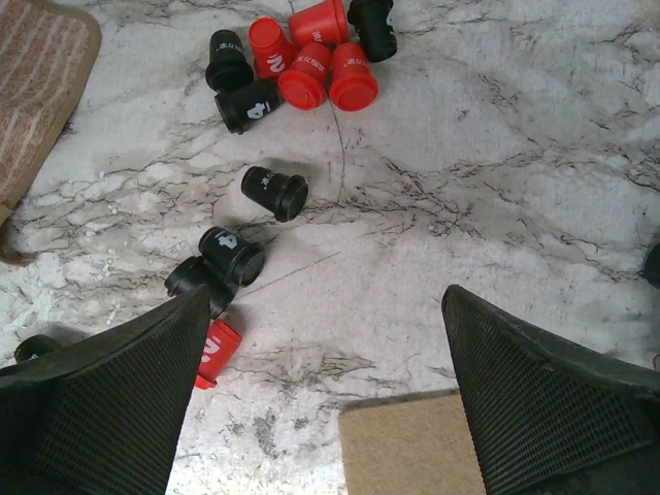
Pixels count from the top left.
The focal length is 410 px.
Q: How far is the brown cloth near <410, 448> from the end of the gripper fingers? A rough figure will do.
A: 19 centimetres
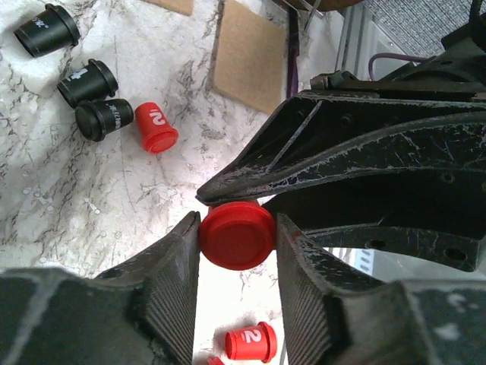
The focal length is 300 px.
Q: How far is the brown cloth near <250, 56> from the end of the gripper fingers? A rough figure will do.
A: 31 centimetres
